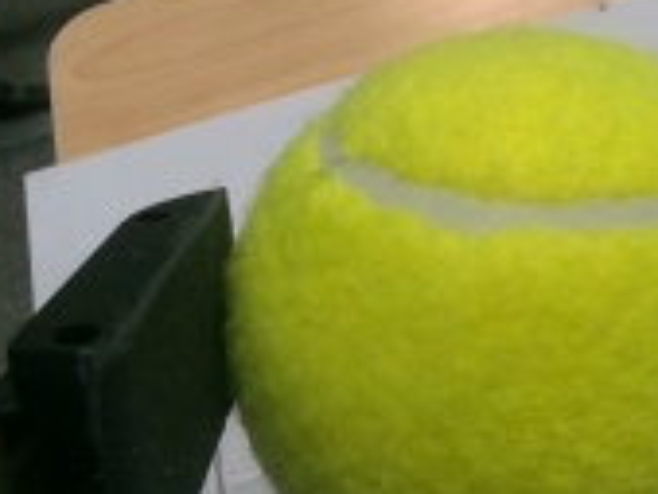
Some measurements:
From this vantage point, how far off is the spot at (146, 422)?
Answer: 78 mm.
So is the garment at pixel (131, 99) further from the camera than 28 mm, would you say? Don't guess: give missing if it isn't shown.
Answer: missing
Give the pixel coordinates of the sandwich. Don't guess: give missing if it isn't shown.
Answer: missing
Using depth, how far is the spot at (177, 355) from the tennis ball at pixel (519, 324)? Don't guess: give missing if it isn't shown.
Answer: 37 mm.
